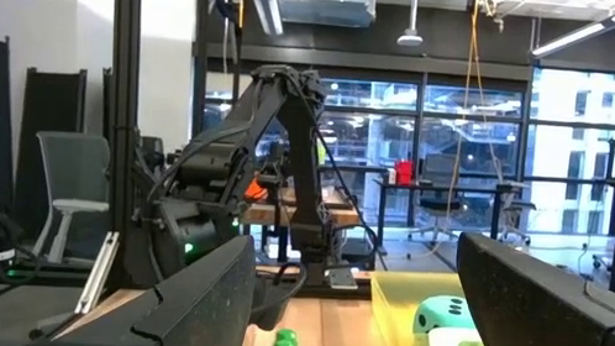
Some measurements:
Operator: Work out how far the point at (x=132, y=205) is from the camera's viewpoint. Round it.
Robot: around 0.8 m
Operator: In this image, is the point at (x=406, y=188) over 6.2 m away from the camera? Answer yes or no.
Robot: no
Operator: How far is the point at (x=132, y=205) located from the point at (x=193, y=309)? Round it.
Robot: around 0.8 m
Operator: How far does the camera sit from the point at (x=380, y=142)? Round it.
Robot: around 4.3 m
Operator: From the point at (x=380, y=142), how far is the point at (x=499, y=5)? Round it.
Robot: around 1.8 m
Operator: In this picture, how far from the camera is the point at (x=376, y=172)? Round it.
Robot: around 4.0 m
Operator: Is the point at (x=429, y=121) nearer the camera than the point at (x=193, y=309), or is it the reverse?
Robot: the point at (x=193, y=309)
